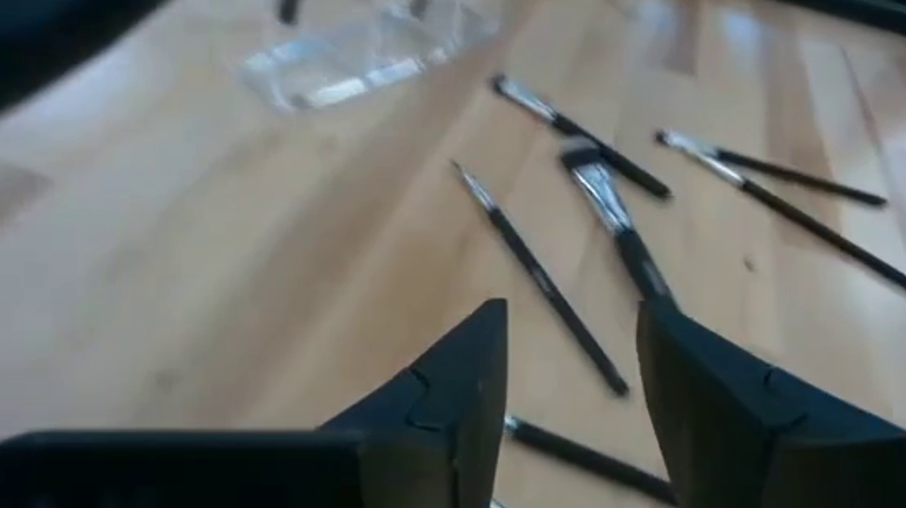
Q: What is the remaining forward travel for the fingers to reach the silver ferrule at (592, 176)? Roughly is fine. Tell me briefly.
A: About 18 cm, forward only.
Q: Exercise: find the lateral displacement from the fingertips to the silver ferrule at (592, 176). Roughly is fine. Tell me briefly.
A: I'd say 2 cm right.
